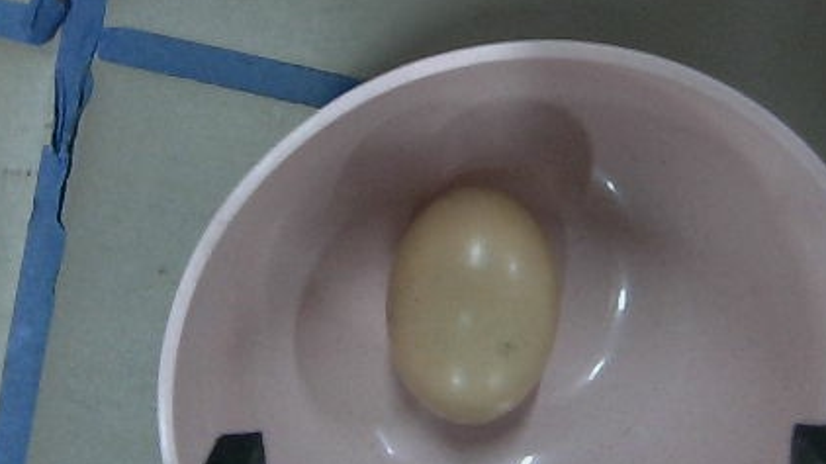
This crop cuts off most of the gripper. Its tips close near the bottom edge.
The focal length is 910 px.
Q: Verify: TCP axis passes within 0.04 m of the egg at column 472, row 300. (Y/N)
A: Y
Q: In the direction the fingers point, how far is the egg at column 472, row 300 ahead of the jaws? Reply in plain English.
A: Around 0.042 m forward.
